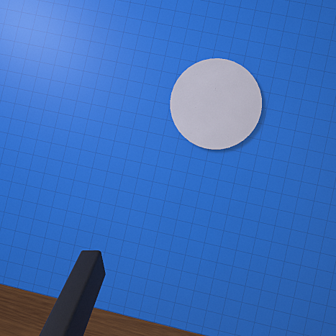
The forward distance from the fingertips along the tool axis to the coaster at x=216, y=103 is 0.224 m.
